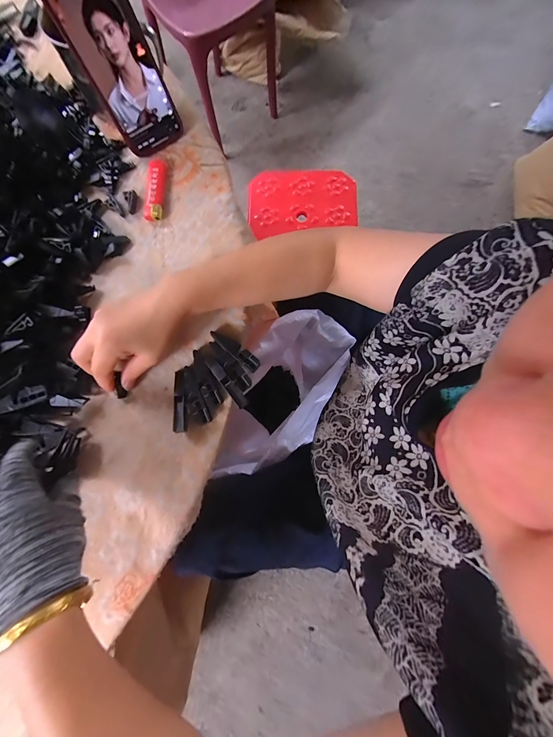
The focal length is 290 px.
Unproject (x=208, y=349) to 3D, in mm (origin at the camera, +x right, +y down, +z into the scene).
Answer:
(-78, -24, 328)

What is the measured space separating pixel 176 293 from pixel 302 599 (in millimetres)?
1102

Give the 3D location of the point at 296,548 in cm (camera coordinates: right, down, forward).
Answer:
(2.8, 25.9, 45.0)

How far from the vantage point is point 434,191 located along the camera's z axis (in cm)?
112.6

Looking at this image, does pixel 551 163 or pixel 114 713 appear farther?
pixel 551 163

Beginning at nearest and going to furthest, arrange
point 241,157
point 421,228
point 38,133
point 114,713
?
point 114,713 < point 38,133 < point 241,157 < point 421,228

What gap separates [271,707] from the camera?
96.4 cm

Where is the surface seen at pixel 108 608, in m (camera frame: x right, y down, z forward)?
(-0.164, 0.230, 0.299)

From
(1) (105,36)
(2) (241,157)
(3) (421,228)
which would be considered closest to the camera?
(1) (105,36)

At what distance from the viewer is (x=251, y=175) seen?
105.4 cm

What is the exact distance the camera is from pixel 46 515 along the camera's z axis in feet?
0.78

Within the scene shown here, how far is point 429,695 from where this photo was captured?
0.556 feet

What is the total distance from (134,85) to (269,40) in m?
0.80

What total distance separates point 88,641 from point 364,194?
1.37 meters

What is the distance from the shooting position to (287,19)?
780 mm

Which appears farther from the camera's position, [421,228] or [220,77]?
[421,228]

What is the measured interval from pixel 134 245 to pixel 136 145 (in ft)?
0.41

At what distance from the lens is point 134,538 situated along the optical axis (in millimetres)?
306

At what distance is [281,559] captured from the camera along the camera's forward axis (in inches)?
17.80

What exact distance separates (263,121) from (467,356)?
3.989 ft

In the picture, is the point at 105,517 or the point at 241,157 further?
the point at 241,157

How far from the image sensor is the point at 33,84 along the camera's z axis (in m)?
0.34

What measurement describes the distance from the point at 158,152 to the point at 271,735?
1.49 meters
